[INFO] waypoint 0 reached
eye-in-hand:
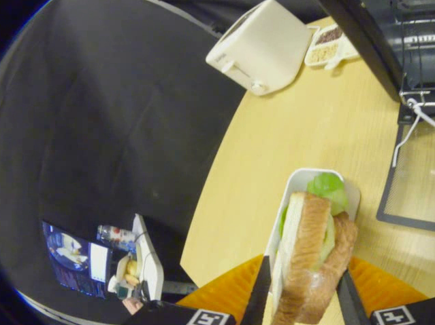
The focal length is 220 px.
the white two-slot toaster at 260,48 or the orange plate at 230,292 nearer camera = the orange plate
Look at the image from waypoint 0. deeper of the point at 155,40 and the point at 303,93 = the point at 155,40
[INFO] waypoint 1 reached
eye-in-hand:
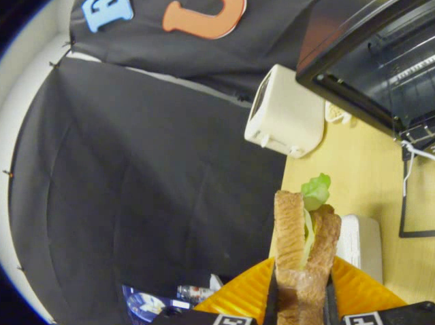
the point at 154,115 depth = 0.855 meters
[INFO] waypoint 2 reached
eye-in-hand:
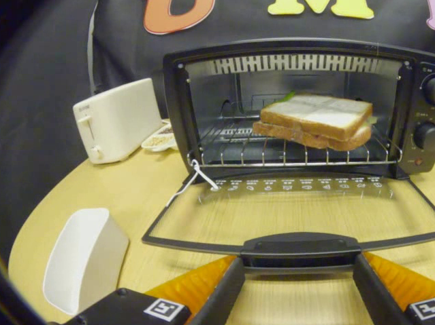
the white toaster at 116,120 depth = 0.400 meters
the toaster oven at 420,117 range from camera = 0.157 meters
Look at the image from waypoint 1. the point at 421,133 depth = 0.173 meters
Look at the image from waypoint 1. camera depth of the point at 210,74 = 0.803 meters
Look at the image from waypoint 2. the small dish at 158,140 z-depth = 0.458 meters
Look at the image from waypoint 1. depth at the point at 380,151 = 0.287 meters
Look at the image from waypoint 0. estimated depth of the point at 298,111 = 0.343 meters
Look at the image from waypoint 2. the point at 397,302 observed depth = 0.051 meters
